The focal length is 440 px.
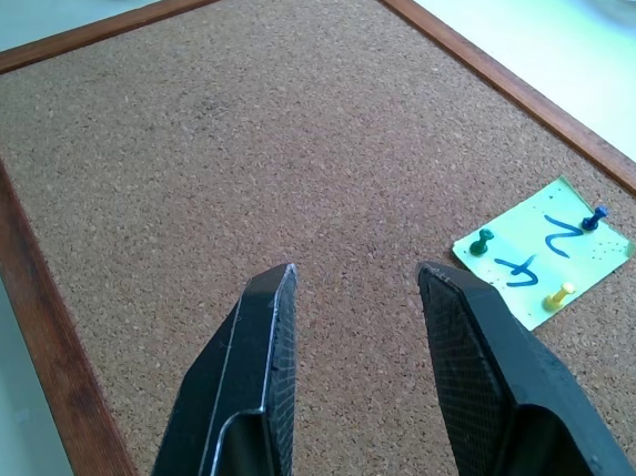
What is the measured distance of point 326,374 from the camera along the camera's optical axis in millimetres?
176

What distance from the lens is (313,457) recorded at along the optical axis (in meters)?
0.159

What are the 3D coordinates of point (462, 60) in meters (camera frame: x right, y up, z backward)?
(0.096, 0.118, -0.289)

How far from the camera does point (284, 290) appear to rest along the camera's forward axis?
0.272 feet

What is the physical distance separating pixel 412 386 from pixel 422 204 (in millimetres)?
93

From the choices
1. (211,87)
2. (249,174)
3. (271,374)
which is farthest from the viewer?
(211,87)

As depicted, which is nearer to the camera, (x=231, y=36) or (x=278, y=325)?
(x=278, y=325)

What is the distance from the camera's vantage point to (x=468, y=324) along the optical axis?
0.236 feet

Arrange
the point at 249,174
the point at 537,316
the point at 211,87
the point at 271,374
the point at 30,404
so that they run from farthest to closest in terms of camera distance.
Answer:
the point at 211,87 > the point at 249,174 > the point at 537,316 > the point at 30,404 > the point at 271,374

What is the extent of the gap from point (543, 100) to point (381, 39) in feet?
0.372

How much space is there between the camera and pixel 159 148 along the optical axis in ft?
0.788

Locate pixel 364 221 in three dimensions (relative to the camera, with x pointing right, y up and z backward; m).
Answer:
(0.023, 0.008, -0.218)

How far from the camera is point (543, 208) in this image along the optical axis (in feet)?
0.737

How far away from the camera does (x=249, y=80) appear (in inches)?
10.79

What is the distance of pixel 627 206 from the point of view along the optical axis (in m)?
0.228

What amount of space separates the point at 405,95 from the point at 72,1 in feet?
0.830

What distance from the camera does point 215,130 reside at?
0.249 meters

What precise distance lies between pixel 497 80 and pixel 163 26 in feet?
0.740

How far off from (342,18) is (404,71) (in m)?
0.069

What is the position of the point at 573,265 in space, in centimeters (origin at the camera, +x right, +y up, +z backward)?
(12.2, -1.3, -20.6)

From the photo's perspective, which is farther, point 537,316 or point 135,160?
point 135,160

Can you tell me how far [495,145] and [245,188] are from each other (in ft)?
0.468

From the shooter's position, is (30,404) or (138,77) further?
(138,77)
